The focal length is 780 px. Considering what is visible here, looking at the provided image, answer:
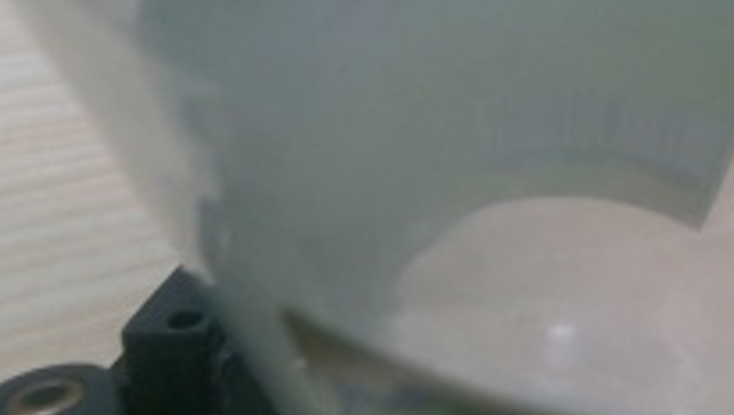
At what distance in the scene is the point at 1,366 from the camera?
0.164 metres

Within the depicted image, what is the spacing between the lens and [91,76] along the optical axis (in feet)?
0.736

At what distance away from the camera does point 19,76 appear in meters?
0.220

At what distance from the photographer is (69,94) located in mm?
216

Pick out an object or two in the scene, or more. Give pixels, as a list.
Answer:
- bottle (546, 112)
